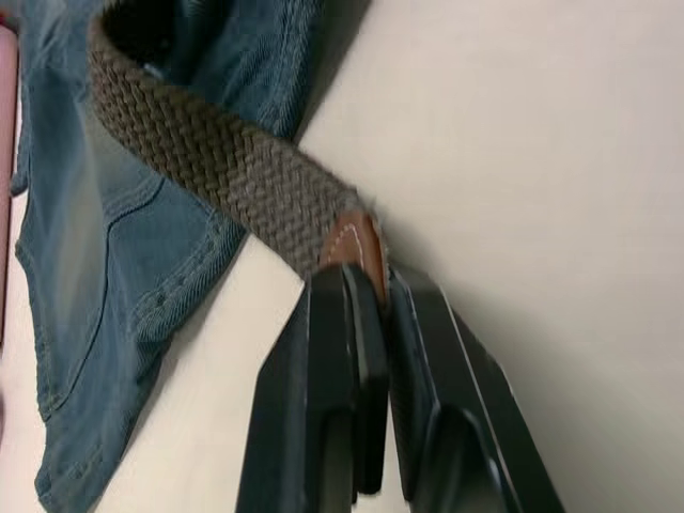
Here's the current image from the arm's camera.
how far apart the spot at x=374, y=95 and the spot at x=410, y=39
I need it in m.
About 0.017m
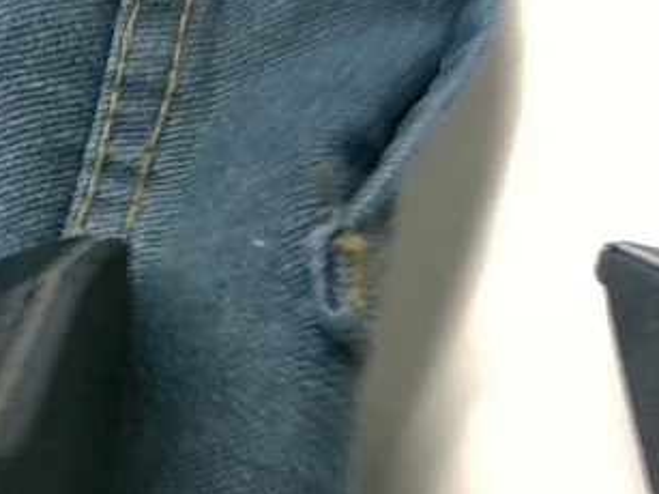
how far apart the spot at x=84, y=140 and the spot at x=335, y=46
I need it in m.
About 0.034m
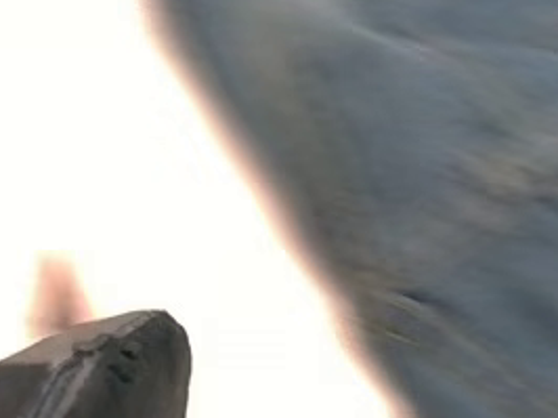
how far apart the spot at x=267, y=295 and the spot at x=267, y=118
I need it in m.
About 0.075m
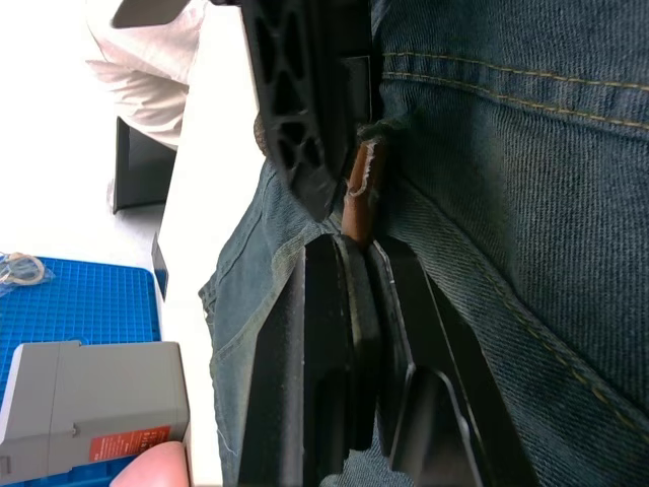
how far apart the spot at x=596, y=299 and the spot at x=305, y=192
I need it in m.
About 0.083m
